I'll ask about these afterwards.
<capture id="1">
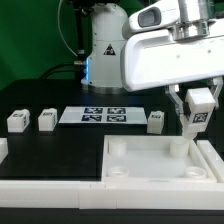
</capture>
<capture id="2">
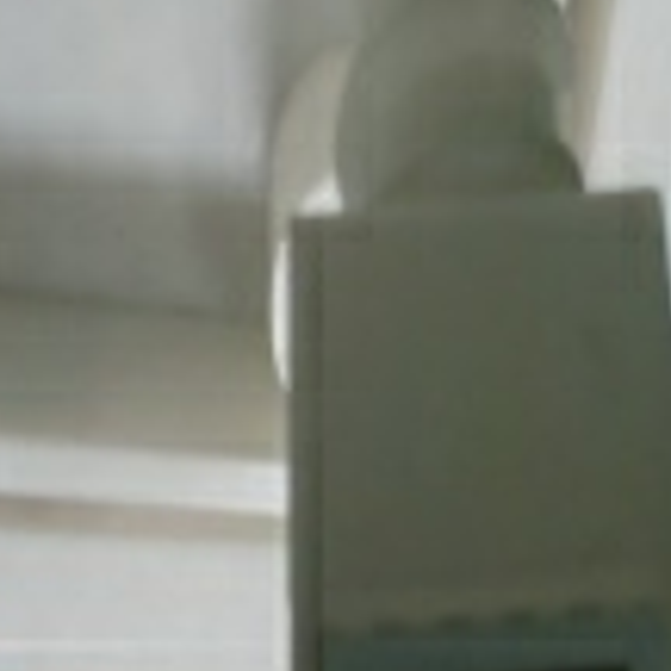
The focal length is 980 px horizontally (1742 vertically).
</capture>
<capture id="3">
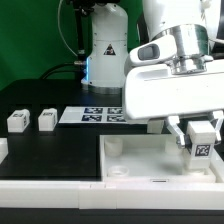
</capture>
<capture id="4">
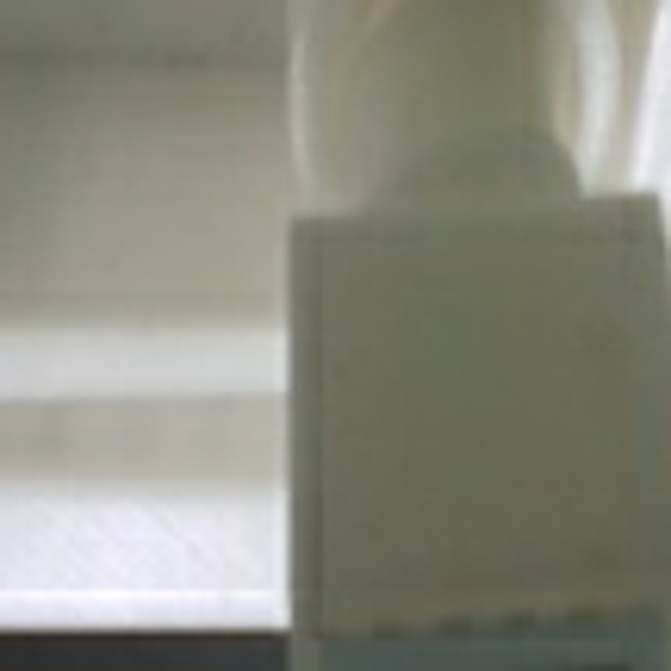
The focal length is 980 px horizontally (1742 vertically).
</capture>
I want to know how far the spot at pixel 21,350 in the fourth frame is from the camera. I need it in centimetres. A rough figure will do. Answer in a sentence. By my estimate, the spot at pixel 21,350 in the fourth frame is 12 cm from the camera.
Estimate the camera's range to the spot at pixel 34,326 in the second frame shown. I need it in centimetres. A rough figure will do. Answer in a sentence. From where the picture was taken, the spot at pixel 34,326 in the second frame shown is about 18 cm away.
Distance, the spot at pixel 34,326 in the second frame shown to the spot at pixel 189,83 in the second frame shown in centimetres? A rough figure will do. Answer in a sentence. The real-world distance between the spot at pixel 34,326 in the second frame shown and the spot at pixel 189,83 in the second frame shown is approximately 4 cm.
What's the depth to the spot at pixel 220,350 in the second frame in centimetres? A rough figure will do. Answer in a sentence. The spot at pixel 220,350 in the second frame is at a depth of 18 cm.
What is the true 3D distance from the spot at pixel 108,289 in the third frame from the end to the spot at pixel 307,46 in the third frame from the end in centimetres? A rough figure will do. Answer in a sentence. The vector from the spot at pixel 108,289 in the third frame from the end to the spot at pixel 307,46 in the third frame from the end has a length of 5 cm.
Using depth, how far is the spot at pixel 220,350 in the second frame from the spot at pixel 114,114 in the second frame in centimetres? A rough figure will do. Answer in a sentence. Between the spot at pixel 220,350 in the second frame and the spot at pixel 114,114 in the second frame, the distance is 3 cm.
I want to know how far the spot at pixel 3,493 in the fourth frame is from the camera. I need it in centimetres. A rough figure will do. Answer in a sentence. The camera sees the spot at pixel 3,493 in the fourth frame at a depth of 12 cm.
